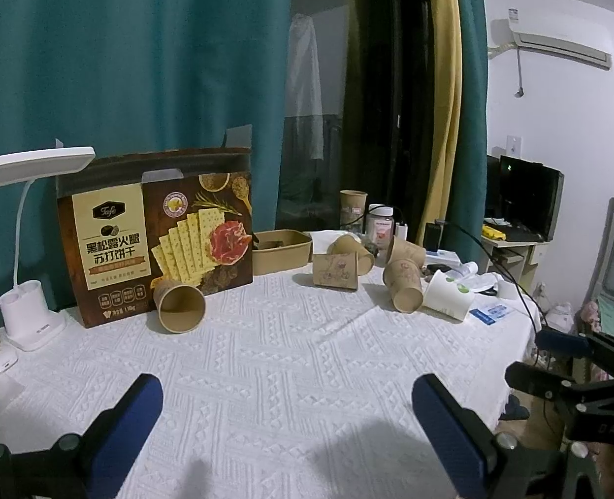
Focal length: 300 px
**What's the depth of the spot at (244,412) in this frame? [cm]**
28.2 cm

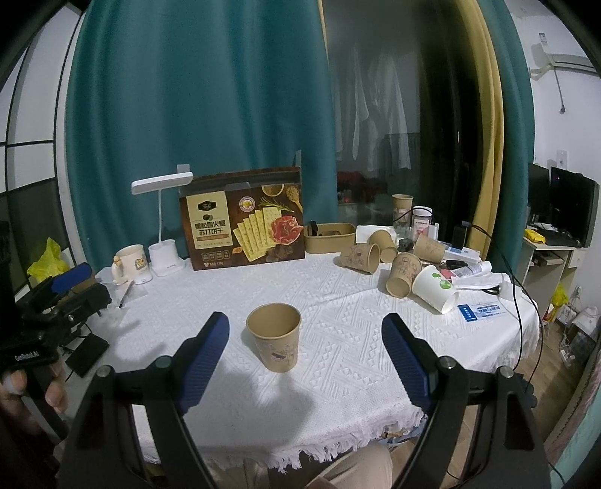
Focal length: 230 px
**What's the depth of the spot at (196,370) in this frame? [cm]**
7.2 cm

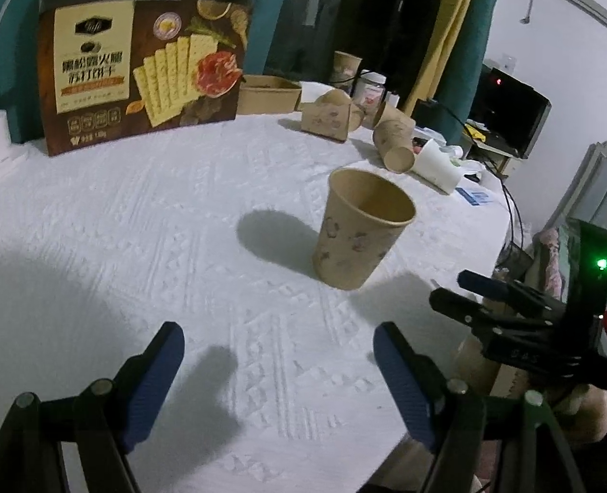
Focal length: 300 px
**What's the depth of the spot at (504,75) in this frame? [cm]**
135.2 cm

